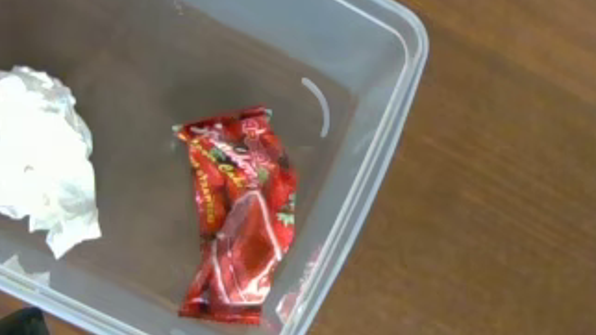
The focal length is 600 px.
By my estimate, the spot at pixel x=189, y=198 is 35 cm from the camera.
The spot at pixel x=495, y=284 and the spot at pixel x=69, y=163 are 25 cm apart.
Comparing how far the spot at pixel x=495, y=284 and the spot at pixel x=330, y=26 are from the camera, the nearer is the spot at pixel x=330, y=26.
Relative to the camera, the spot at pixel x=69, y=163 sits at a depth of 30 cm.
From the spot at pixel x=554, y=58 to the spot at pixel x=189, y=198 it is 26 cm.
The spot at pixel x=267, y=204 appears at a camera distance of 32 cm.
From the viewpoint of this photo, the spot at pixel x=471, y=186 is 37 cm away.
